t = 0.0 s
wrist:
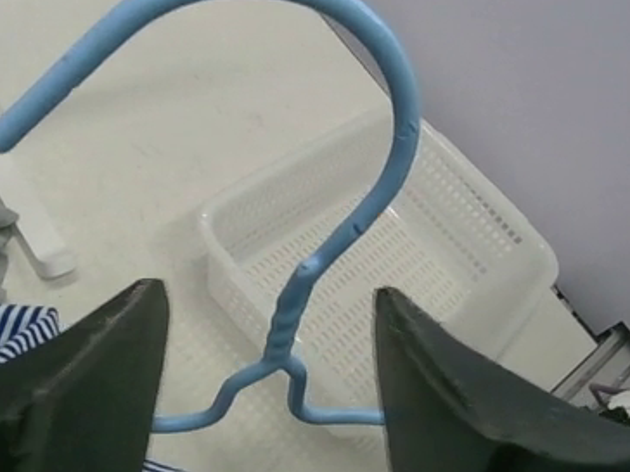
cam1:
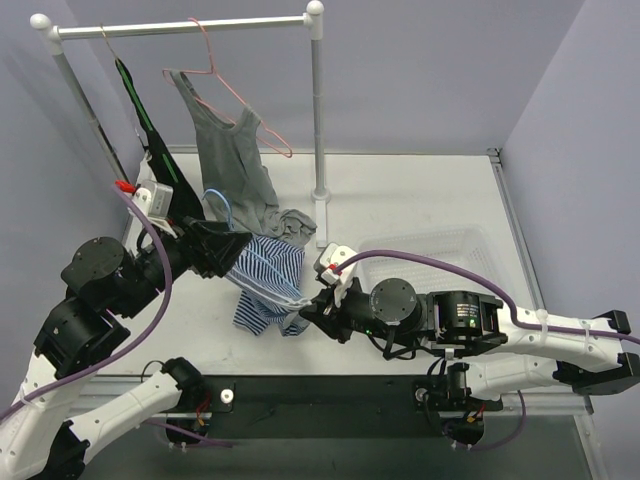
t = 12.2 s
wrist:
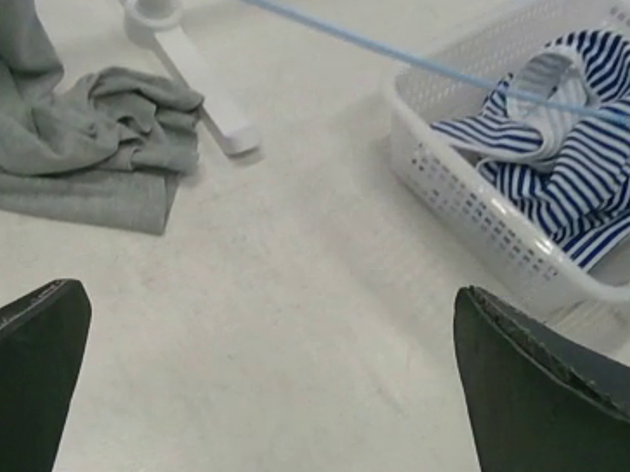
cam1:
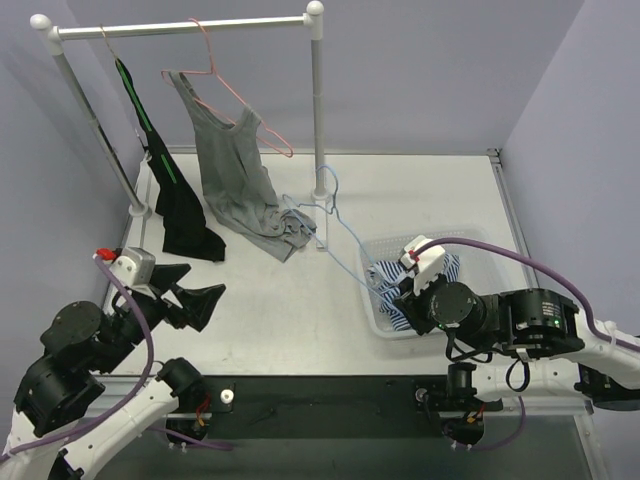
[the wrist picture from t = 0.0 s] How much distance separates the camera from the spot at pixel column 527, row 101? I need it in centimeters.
88.5
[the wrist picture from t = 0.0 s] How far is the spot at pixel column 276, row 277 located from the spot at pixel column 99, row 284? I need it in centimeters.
17.8
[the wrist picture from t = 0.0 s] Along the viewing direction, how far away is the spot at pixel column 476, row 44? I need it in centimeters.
91.0
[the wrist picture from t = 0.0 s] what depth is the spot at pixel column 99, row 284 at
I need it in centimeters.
60.4
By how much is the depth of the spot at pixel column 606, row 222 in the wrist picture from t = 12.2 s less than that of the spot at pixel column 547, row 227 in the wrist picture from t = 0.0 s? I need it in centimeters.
32.6
